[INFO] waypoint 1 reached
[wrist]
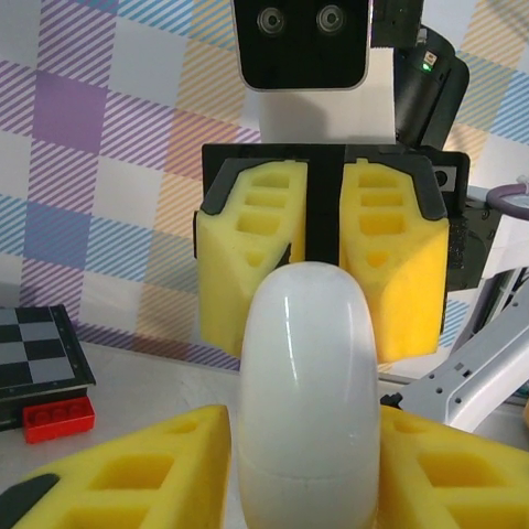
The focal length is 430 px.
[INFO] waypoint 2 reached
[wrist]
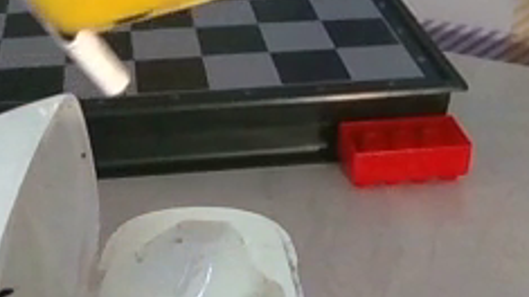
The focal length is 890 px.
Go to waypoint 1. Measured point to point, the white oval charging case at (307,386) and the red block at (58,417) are 47.8 cm apart.
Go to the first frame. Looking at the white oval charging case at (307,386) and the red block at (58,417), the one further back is the red block.
